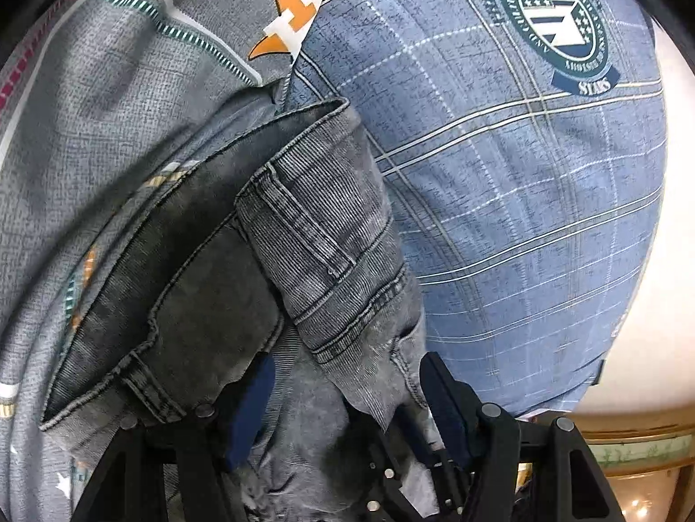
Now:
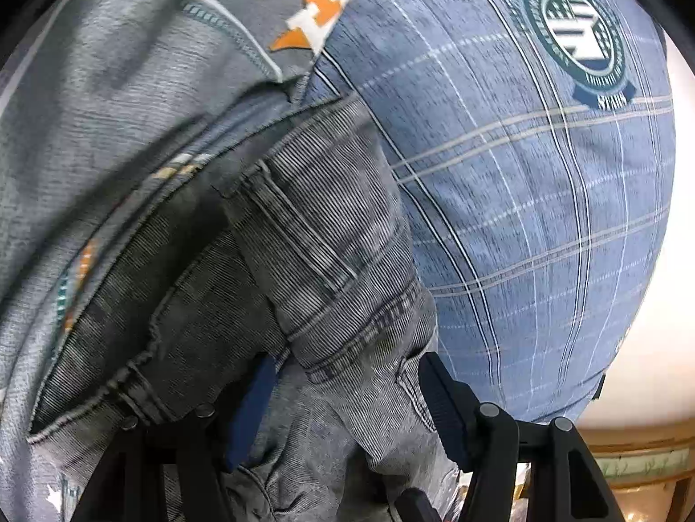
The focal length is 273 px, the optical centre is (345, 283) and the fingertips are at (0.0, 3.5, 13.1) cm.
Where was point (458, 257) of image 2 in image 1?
[443, 245]
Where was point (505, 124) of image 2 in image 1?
[483, 114]
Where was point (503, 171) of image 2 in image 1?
[483, 160]
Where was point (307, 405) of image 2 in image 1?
[297, 390]
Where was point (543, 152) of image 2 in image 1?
[524, 139]
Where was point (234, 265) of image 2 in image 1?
[223, 260]
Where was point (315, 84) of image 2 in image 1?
[296, 85]
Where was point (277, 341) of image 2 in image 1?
[264, 329]
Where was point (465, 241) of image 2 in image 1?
[449, 230]
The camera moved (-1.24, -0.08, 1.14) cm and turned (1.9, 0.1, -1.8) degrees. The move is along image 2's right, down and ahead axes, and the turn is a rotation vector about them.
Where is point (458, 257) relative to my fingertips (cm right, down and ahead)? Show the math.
Same point in image 1: (443, 245)
Lens distortion: too large to triangulate
Estimated depth ≈ 27.5 cm
Right of the camera ≈ 12.2 cm
Down from the camera ≈ -2.8 cm
From the fingertips = (right, down, depth) - fingertips = (12.2, -2.8, 27.5) - (0.0, 3.5, 13.1) = (12.2, -6.3, 14.4) cm
Between the fingers? no
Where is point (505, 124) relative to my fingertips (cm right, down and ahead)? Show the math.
Same point in image 1: (483, 114)
Lens distortion: too large to triangulate
Estimated depth ≈ 16.7 cm
Right of the camera ≈ 13.1 cm
Down from the camera ≈ -13.1 cm
From the fingertips = (right, down, depth) - fingertips = (13.1, -13.1, 16.7) - (0.0, 3.5, 13.1) = (13.1, -16.6, 3.6) cm
Between the fingers? no
